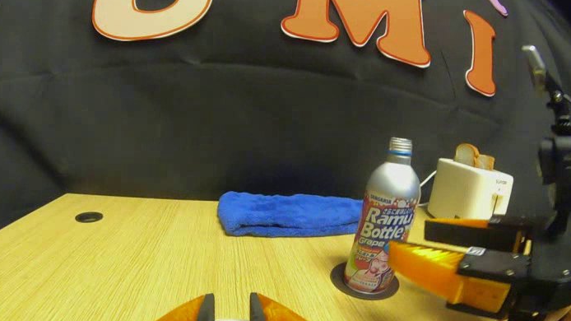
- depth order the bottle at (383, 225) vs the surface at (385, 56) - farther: The surface at (385, 56)
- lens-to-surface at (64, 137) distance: 17 in
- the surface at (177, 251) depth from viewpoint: 13 in
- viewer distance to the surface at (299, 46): 19 in
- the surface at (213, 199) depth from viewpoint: 23 in
